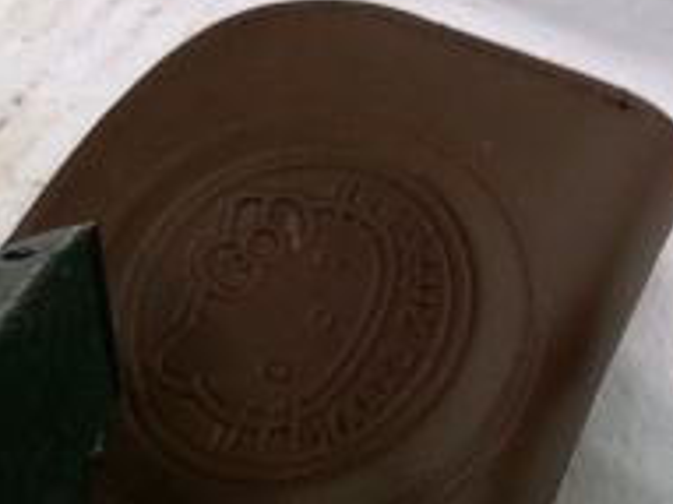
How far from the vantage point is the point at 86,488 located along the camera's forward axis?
89mm

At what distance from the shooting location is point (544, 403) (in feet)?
0.29

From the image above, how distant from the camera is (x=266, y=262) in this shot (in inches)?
3.89

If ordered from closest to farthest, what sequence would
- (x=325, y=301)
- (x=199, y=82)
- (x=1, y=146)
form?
(x=325, y=301) < (x=199, y=82) < (x=1, y=146)

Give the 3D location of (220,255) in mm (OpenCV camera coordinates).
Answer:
(-15, 1, 100)

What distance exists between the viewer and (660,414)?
111 mm

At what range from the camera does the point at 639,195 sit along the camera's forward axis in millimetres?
97

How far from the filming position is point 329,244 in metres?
0.10

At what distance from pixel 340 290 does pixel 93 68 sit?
101 mm

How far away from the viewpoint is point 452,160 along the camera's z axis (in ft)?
0.33

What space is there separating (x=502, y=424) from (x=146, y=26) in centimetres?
12.8

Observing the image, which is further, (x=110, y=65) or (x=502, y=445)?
(x=110, y=65)

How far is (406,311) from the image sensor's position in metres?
0.09

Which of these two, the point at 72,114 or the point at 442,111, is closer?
the point at 442,111

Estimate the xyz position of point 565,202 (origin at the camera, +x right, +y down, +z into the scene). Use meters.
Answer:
(0.029, -0.006, 0.096)

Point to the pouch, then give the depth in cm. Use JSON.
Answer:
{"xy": [340, 400], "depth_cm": 9.0}
